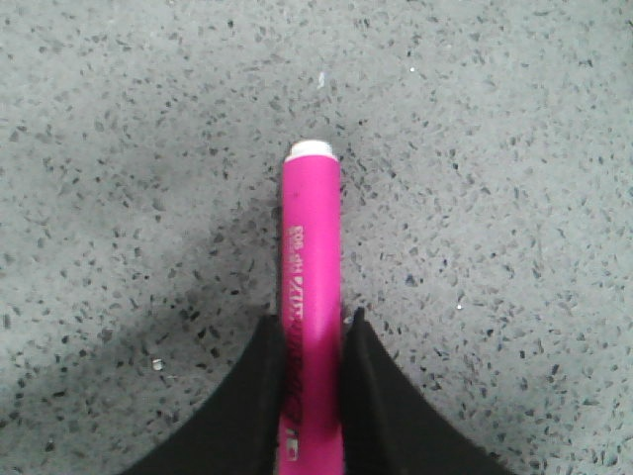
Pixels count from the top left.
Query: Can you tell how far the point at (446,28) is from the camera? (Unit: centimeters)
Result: About 15.3 centimeters.
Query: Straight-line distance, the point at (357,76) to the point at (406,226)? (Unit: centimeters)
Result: About 4.7 centimeters.
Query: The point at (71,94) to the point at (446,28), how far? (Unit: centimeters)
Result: About 11.2 centimeters.
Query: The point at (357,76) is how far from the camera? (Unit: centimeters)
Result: About 14.6 centimeters.
